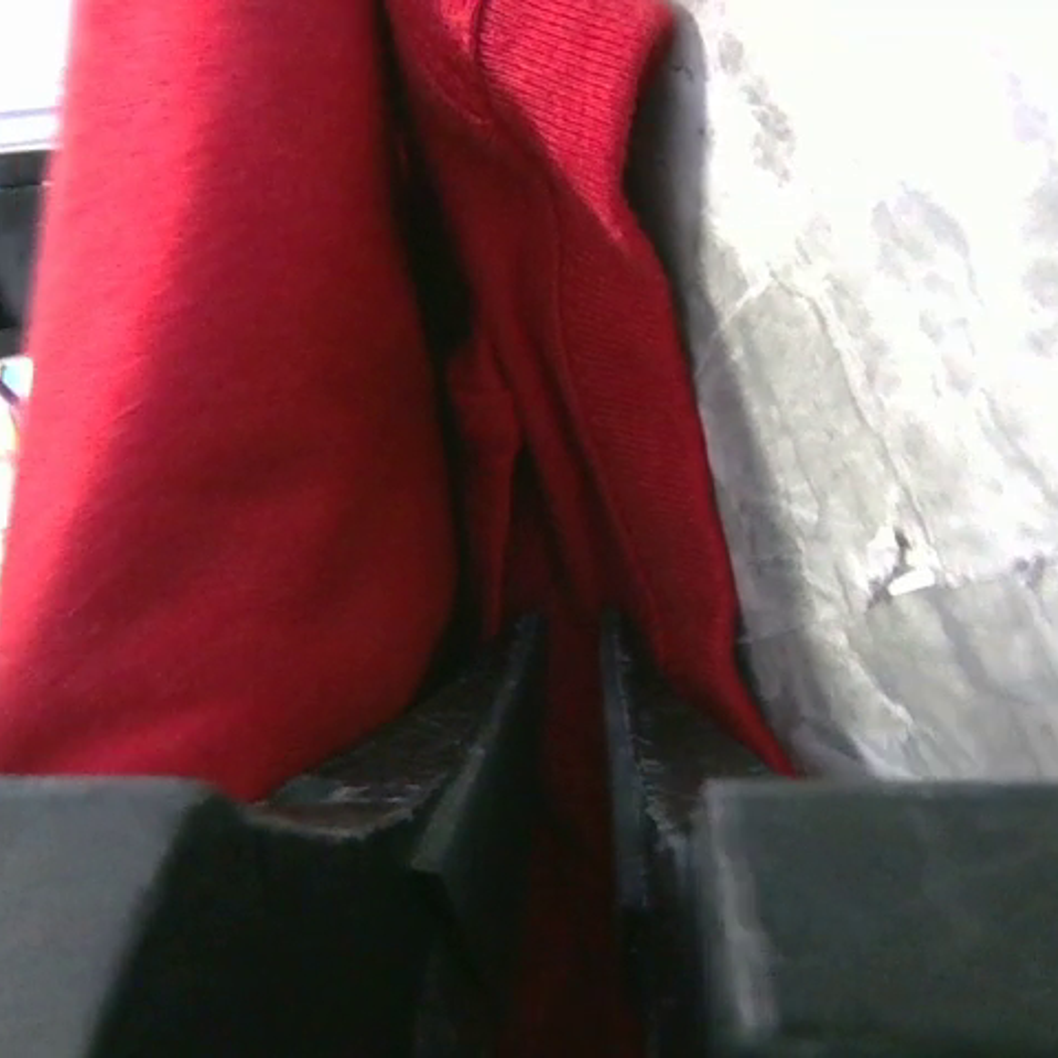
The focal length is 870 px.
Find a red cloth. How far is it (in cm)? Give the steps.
Location: (228, 583)
Edges: (12, 527), (719, 527)
Span in pixels = 719 − 12 = 707 px
Physical span ≈ 7.5 cm
Depth = focal length × physical span / span in pixels = 870 × 7.5 / 707 = 9.2 cm
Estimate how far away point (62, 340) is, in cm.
8.7
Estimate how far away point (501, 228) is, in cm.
10.3
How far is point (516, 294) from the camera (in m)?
0.107
